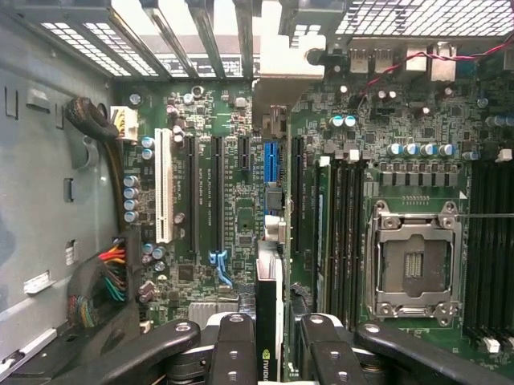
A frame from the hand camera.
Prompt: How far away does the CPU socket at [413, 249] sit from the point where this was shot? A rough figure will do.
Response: About 0.25 m from the camera.

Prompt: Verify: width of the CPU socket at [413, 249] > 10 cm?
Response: no

